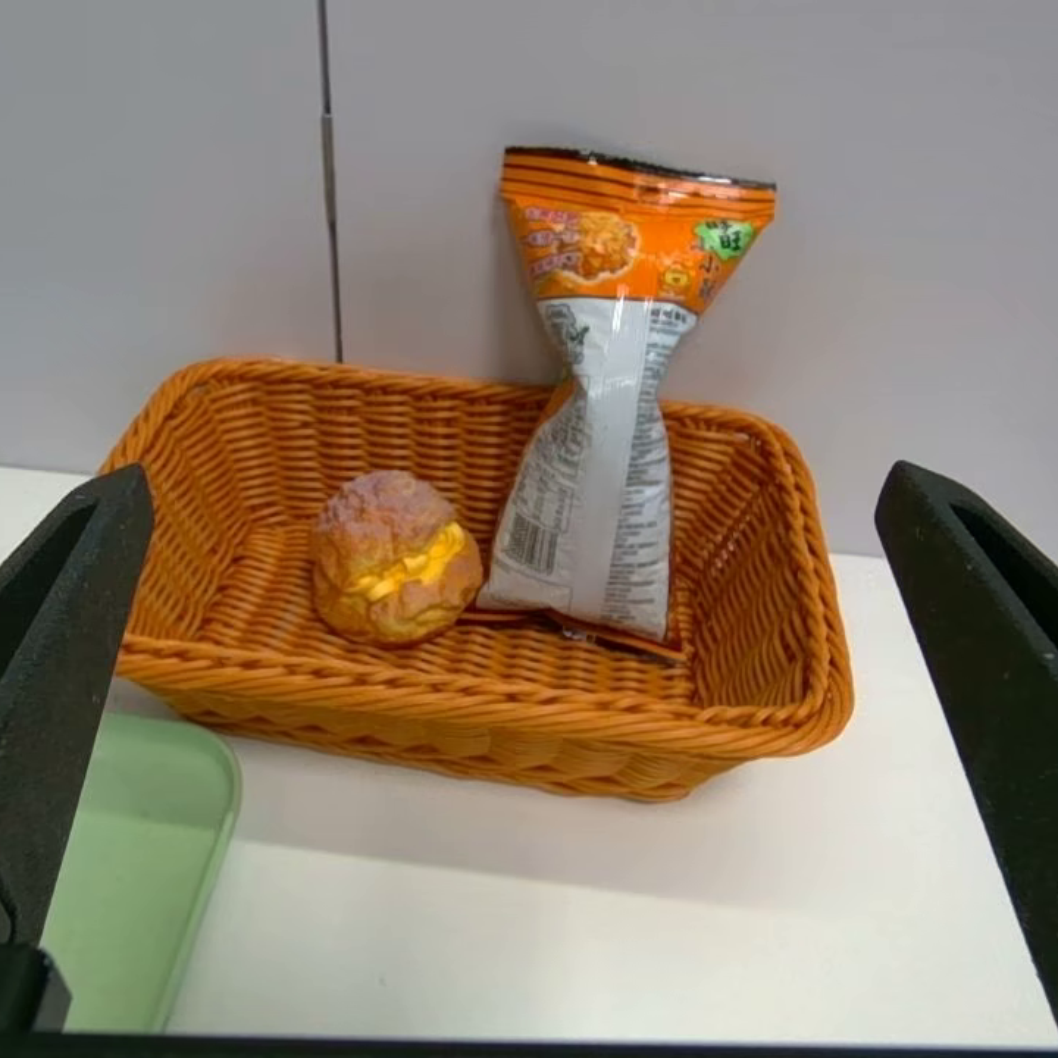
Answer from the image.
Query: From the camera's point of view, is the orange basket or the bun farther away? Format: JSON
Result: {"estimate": "bun"}
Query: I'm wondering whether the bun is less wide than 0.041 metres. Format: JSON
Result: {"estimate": false}
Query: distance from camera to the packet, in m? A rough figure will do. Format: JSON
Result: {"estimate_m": 0.37}
